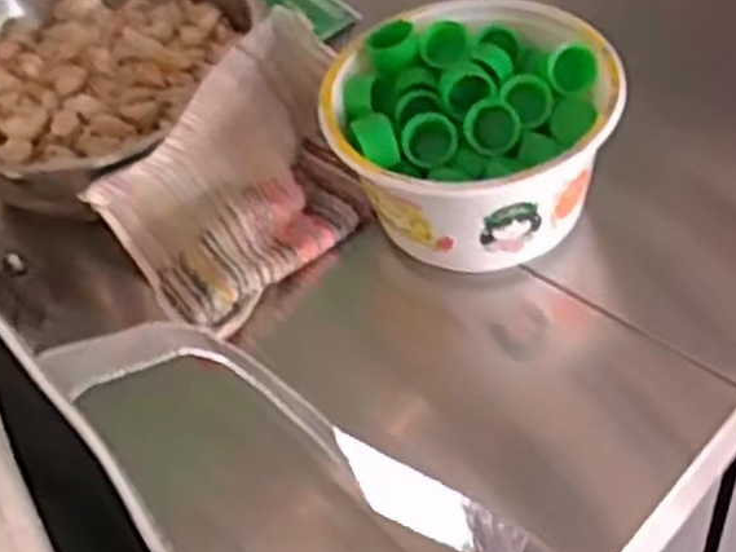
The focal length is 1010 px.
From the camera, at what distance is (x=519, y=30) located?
630 mm

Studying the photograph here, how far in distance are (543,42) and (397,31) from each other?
91mm

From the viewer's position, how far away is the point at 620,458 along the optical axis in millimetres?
833

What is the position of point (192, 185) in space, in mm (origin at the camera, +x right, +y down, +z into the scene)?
(-111, -57, 660)

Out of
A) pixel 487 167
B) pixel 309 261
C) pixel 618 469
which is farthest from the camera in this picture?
pixel 618 469

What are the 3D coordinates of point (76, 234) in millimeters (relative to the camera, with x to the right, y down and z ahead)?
(-211, -29, 759)

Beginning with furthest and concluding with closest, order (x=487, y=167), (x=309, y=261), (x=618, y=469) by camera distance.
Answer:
(x=618, y=469) > (x=309, y=261) > (x=487, y=167)

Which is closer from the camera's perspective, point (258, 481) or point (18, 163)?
point (18, 163)

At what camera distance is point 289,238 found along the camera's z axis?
660mm

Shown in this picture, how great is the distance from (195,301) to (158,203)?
7.9 cm

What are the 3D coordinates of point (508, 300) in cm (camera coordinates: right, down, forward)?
(9.1, 1.6, 64.5)

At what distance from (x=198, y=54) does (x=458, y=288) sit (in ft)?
0.851

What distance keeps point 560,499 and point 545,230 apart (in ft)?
1.136

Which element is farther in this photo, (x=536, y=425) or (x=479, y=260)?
(x=536, y=425)

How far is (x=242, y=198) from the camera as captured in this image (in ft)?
2.175

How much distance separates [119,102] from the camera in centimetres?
69.3

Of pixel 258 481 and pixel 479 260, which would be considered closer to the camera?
pixel 479 260

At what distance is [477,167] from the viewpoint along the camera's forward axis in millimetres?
588

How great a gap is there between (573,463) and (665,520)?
344mm

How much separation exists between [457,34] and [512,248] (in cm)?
14.1

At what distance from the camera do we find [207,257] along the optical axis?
24.86 inches

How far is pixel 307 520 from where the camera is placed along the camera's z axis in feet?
2.787

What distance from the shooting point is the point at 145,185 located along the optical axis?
0.647 metres
